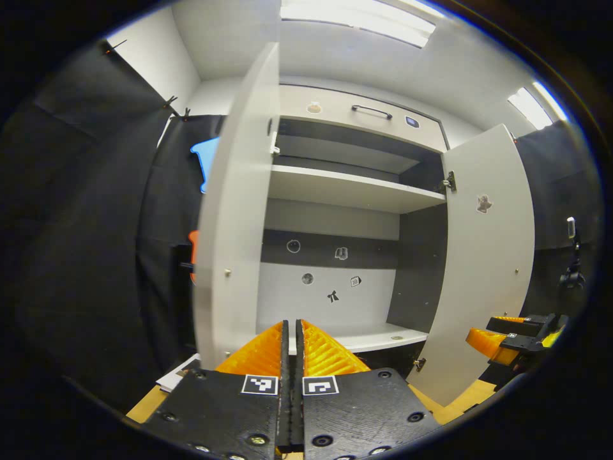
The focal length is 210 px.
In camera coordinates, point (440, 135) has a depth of 451 millimetres.
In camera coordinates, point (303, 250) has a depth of 660 millimetres.
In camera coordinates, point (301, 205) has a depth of 668 millimetres.
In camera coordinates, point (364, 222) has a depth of 691 millimetres.
